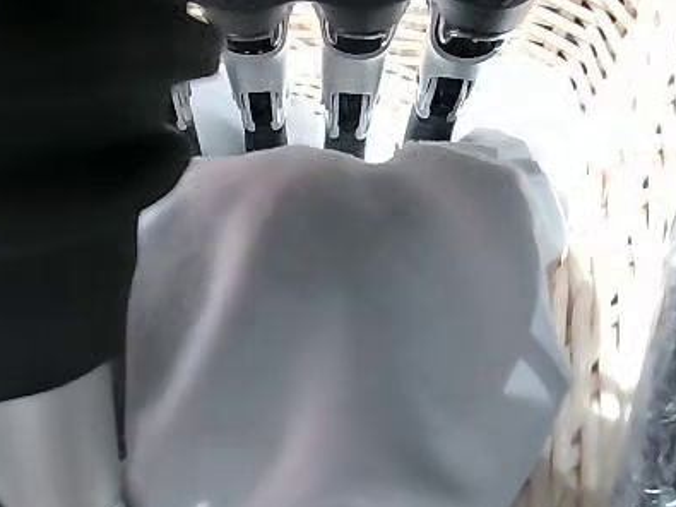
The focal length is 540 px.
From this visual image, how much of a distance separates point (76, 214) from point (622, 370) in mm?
123

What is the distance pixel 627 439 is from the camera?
124 mm

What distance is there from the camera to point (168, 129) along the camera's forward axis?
62 mm

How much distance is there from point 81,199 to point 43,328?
1.5 cm

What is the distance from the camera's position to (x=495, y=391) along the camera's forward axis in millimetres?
95

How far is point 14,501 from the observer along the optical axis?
0.06m

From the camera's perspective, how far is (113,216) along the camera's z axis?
0.06 metres

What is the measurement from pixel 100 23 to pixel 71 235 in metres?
0.02

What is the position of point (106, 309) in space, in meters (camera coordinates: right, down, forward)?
(-0.028, 0.007, 0.062)

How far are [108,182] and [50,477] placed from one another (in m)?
0.04

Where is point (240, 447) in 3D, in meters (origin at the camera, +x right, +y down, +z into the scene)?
(-0.016, 0.033, 0.086)

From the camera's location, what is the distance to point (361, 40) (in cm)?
12.0

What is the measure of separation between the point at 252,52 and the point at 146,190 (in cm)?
7.5

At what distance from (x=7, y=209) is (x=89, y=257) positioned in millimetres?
10

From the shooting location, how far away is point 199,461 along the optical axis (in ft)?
0.28

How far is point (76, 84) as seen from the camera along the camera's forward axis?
0.05 meters

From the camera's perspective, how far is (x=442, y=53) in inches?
4.92

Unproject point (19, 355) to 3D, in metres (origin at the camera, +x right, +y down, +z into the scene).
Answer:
(-0.035, 0.011, 0.056)
